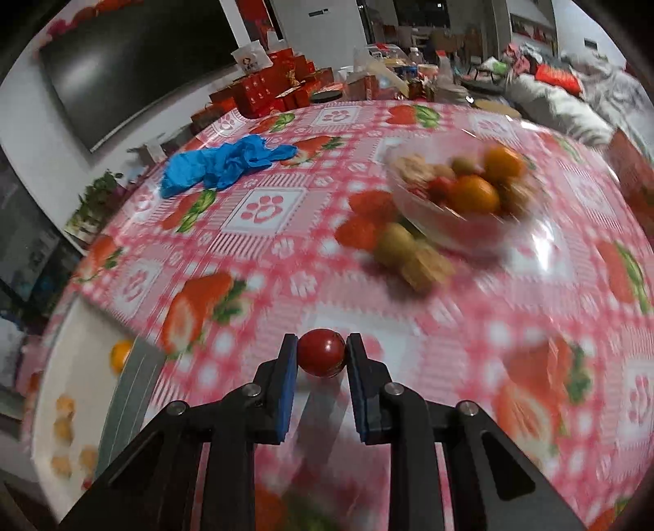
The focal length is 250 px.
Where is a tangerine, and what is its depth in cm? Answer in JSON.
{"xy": [473, 194], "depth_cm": 14.0}
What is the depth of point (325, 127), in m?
0.338
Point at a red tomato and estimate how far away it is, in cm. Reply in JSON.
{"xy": [321, 347], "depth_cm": 11.1}
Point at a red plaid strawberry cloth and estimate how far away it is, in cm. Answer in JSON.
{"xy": [437, 343], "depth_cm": 12.9}
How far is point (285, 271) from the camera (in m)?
0.187
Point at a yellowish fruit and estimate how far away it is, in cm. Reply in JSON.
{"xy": [119, 354], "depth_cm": 13.4}
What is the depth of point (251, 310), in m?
0.174
